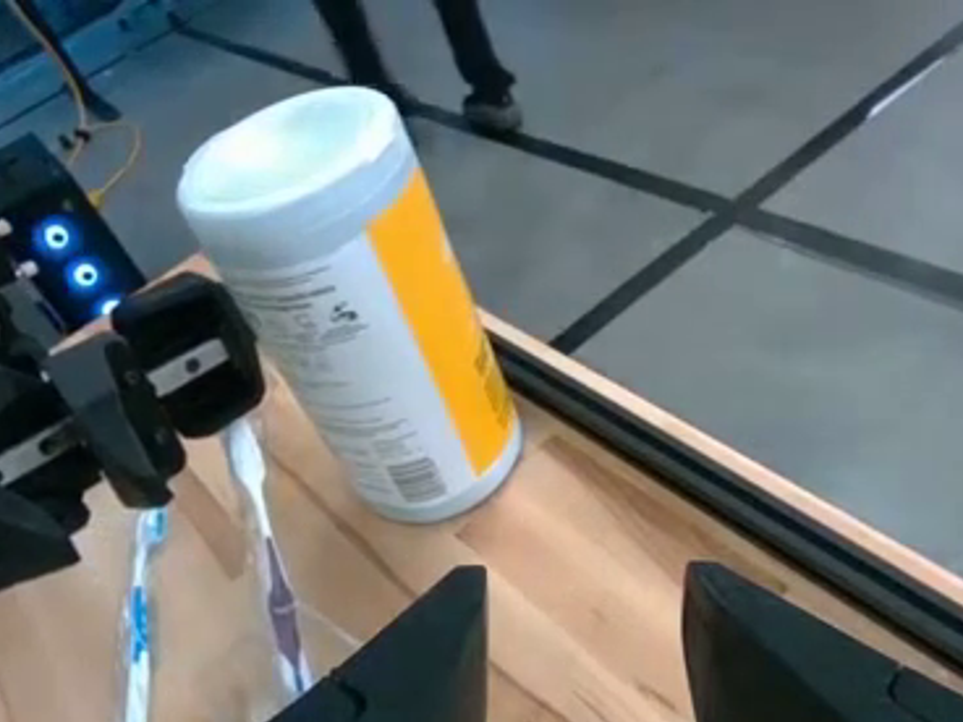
### By how much, and which way, is the yellow label located at (409, 239) off to the side of the gripper? [cm]
6.0 cm to the left

### How much more must the gripper move forward for its fingers to be level with the yellow label located at (409, 239)? [cm]
29.3 cm

### From the tips of the fingers, how far is it to the toothbrush located at (247, 466)? [cm]
30.9 cm

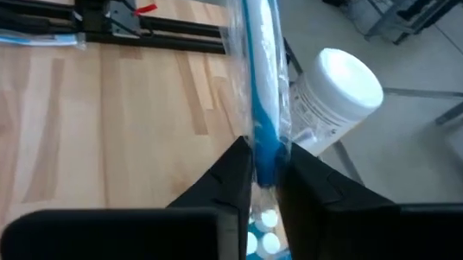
### By how much, and which way, is the white cylinder located at (336, 91) off to the side of the gripper? [cm]
10.9 cm to the right

### How much more must the gripper move forward for its fingers to be level with the white cylinder located at (336, 91)? [cm]
23.6 cm

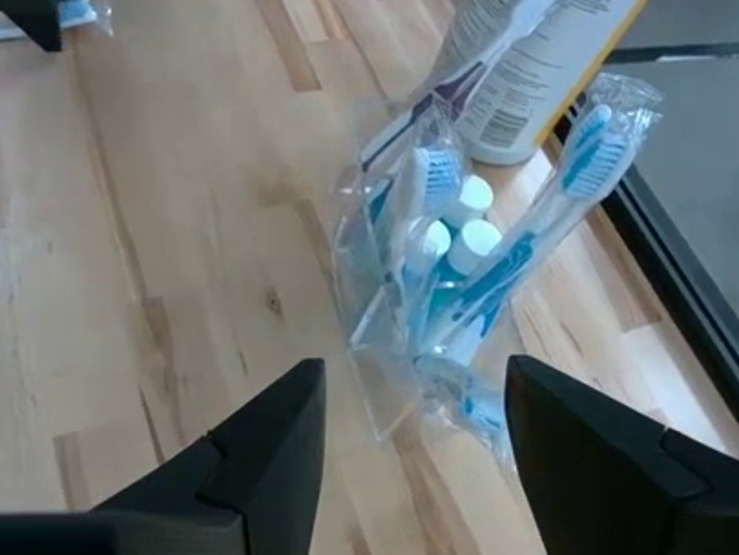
### By how much, and which way, is the toothbrush located at (453, 90) off to the side of the gripper? [cm]
3.4 cm to the right

### How much more must the gripper move forward for its fingers to be level with the toothbrush located at (453, 90)? [cm]
24.8 cm

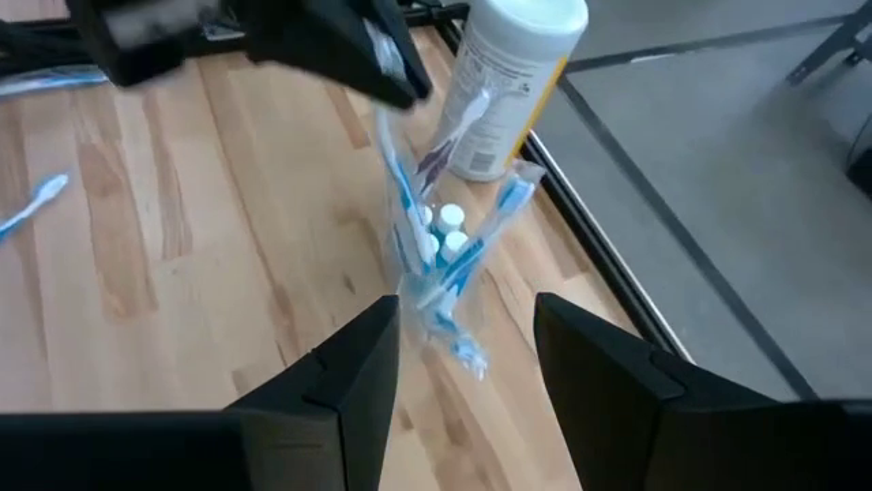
### By how much, and which way, is the white cylinder located at (522, 33) off to the side of the gripper? [cm]
6.6 cm to the right

### How much more must the gripper move forward for its fingers to be level with the white cylinder located at (522, 33)? [cm]
32.6 cm

